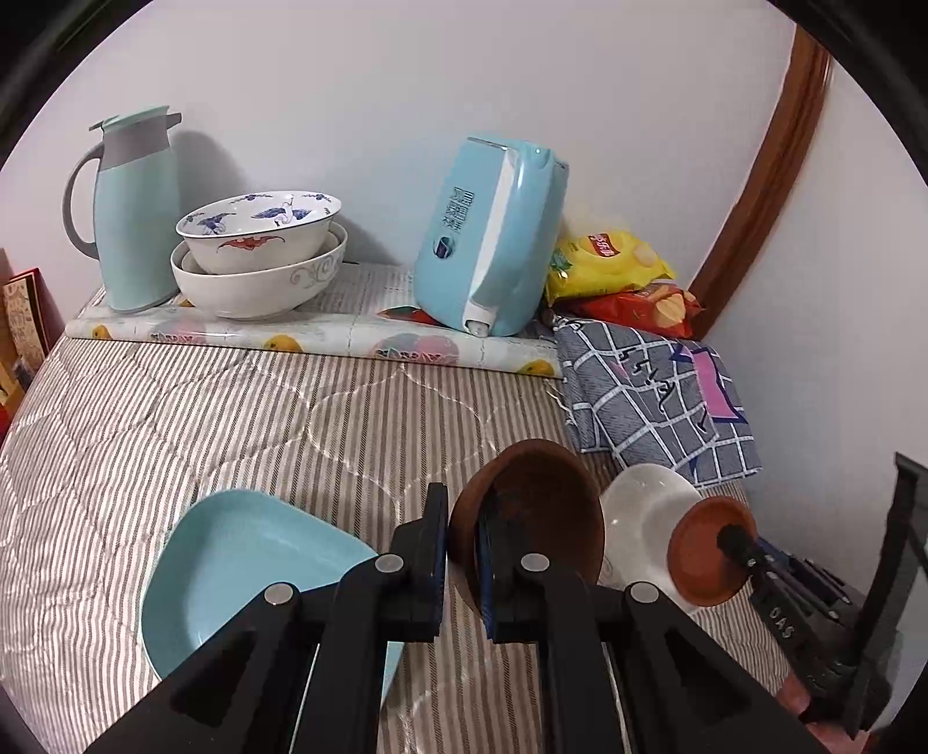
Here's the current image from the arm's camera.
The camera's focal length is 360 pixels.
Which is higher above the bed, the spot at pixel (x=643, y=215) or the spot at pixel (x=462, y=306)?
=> the spot at pixel (x=643, y=215)
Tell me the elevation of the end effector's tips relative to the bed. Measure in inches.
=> about 4.5 in
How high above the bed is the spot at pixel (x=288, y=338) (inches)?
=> about 0.8 in
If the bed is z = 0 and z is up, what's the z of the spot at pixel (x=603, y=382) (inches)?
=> about 2.2 in
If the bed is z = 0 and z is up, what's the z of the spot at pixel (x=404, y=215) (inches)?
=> about 2.7 in
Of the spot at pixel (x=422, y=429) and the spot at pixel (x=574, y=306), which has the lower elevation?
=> the spot at pixel (x=422, y=429)
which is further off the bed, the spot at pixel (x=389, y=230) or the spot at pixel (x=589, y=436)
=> the spot at pixel (x=389, y=230)
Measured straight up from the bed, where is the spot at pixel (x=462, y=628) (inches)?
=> about 0.0 in
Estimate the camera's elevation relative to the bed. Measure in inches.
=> about 9.2 in
